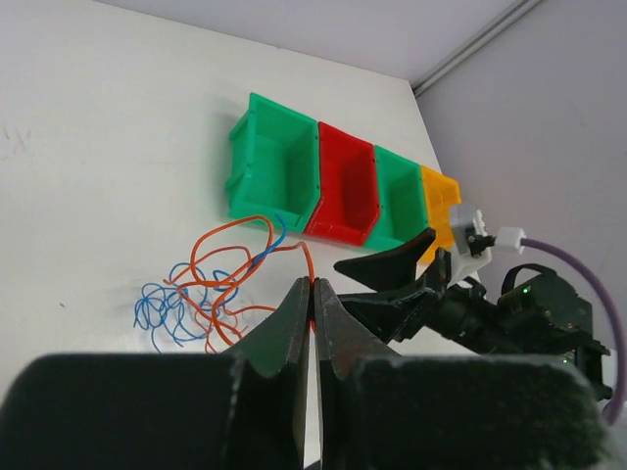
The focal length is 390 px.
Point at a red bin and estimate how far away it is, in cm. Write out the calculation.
Position in the image: (345, 215)
Opposite edges: (340, 240), (353, 138)
Apparent span = √((353 − 340)² + (240 − 138)²) = 103 px
Physical span ≈ 18.0 cm
Distance = focal length × physical span ÷ apparent span = 390 × 18.0 ÷ 103 = 68.2 cm
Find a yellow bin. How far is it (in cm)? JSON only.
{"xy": [443, 193], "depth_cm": 81.8}
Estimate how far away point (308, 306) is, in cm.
11.5
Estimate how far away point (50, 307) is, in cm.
40.2
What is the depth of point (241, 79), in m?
0.654
